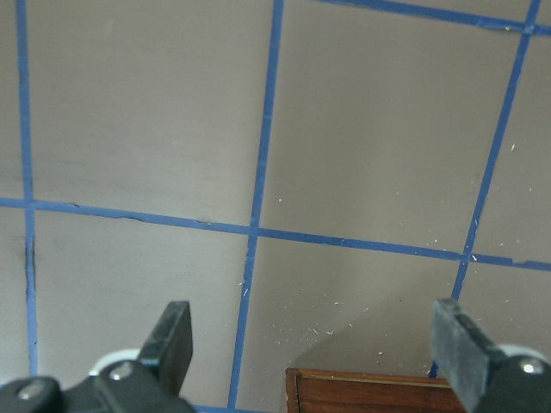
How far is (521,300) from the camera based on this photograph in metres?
0.466

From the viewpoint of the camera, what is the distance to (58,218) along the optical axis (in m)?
0.427

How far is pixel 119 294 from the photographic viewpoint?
17.78 inches

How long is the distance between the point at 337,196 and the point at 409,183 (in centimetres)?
7.8

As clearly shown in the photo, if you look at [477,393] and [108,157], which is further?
[108,157]

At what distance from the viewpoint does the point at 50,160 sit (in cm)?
41.2

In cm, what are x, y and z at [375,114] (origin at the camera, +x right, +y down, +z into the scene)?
(9.5, -9.2, 40.8)

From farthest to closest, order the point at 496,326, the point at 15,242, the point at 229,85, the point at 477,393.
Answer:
1. the point at 496,326
2. the point at 15,242
3. the point at 229,85
4. the point at 477,393

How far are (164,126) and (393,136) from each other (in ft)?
0.765

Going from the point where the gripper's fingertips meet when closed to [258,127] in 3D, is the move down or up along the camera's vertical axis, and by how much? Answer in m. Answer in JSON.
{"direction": "up", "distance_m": 0.118}

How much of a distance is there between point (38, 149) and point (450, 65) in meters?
0.423

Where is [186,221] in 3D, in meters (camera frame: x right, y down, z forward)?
(-0.103, 0.017, 0.432)

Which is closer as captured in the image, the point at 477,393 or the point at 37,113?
the point at 477,393

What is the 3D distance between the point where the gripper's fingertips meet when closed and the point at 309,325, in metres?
0.324

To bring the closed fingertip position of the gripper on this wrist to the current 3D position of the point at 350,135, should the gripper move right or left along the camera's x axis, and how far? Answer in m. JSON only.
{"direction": "right", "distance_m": 0.059}

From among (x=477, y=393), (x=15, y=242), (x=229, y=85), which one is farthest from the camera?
(x=15, y=242)

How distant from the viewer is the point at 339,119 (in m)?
0.408

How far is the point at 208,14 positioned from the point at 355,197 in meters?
0.232

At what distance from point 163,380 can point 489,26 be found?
0.427 m

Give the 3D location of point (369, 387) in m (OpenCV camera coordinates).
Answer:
(0.100, 0.209, 0.460)

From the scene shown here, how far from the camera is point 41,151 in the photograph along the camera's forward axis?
1.341 feet

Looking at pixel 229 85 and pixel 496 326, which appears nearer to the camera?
pixel 229 85

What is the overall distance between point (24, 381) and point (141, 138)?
0.345 metres

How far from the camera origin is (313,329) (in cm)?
46.8

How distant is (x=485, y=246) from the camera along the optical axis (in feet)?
1.467

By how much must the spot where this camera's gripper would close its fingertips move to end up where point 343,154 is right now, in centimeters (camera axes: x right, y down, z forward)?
(5.1, -9.2, 25.8)

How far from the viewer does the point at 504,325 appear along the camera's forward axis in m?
0.474
